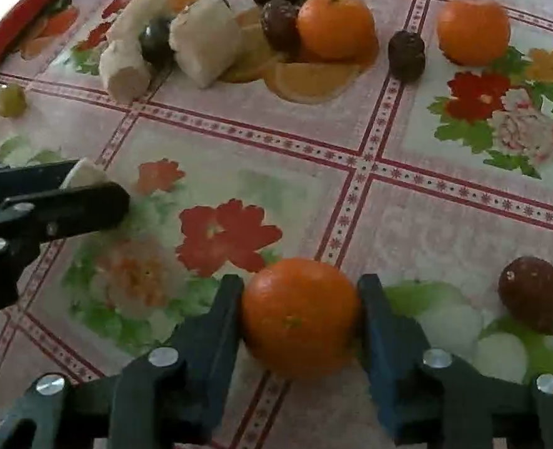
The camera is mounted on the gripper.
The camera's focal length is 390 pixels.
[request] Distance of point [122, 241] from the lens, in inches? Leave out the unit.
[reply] 6.1
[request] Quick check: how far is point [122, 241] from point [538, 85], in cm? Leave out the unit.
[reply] 20.1
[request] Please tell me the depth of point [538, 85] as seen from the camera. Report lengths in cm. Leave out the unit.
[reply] 14.1
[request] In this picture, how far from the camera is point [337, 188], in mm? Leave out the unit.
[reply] 144
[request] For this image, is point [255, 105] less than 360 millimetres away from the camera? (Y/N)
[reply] Y
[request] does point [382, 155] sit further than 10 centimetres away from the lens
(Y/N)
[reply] Y
